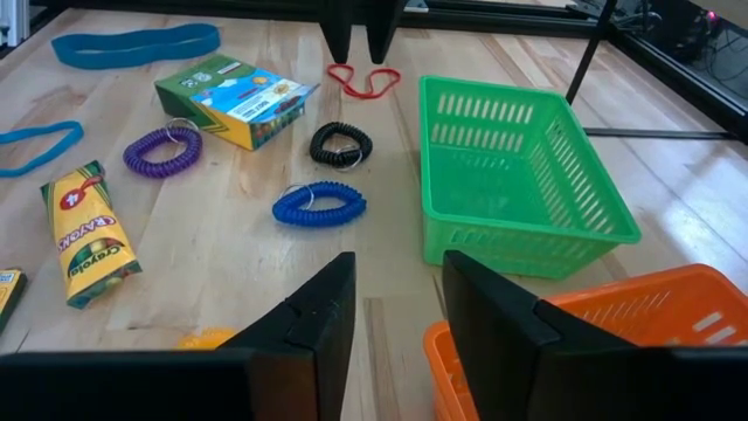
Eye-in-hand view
1. is the blue coil at (292, 215) down or up from the yellow-green crayon box at (237, 99) in the frame
1) up 2) down
2
2. In the picture, would the purple coil at (157, 170) be moved right or left to get to the blue coil at (292, 215)?
1) left 2) right
2
3. With the purple coil at (157, 170) as the fixed target, is the yellow-green crayon box at (237, 99) moved down or up in the image?
1) up 2) down
2
4. Horizontally, is the yellow-green crayon box at (237, 99) to the left or right of the gripper in the frame?
1) left 2) right
1
